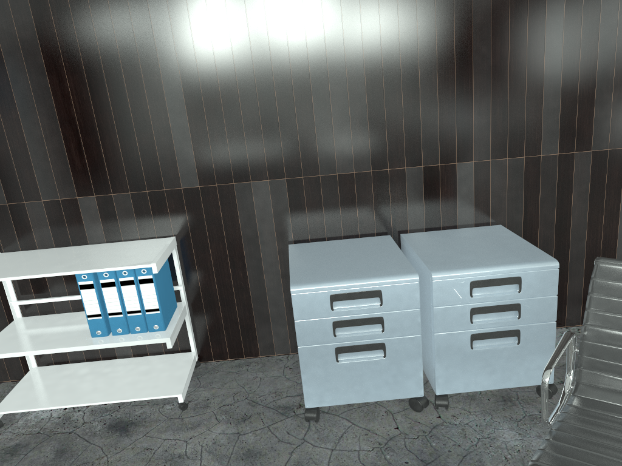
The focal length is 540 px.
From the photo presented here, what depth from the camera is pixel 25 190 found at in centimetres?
235

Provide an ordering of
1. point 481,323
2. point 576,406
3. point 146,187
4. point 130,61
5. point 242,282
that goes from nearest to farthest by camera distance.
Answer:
point 576,406
point 481,323
point 130,61
point 146,187
point 242,282

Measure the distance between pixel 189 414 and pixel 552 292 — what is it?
153 cm

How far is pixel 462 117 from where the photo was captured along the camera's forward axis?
2357mm

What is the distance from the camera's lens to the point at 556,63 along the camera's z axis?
231cm

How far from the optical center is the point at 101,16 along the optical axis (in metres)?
2.18

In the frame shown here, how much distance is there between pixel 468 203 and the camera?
247 cm

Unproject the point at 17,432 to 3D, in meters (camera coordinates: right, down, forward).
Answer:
(-1.22, 0.83, 2.25)

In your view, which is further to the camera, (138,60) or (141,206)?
(141,206)

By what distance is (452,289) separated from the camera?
197cm

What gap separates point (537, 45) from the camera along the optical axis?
229 centimetres

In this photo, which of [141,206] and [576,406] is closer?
[576,406]

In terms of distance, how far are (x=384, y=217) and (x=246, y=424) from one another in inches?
42.3

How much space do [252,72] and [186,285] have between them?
102 cm

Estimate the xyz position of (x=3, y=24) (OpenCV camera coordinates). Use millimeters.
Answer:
(-1237, -839, 2165)

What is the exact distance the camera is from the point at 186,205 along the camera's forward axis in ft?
7.91

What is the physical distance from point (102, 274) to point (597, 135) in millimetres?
2208

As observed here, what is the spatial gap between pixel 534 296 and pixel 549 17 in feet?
3.88

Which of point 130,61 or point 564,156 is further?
point 564,156

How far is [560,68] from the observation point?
7.61 feet

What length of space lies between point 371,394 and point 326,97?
4.08 ft

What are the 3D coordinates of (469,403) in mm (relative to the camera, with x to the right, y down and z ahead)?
(639, 688, 2175)

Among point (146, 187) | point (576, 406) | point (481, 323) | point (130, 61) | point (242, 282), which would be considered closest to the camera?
point (576, 406)
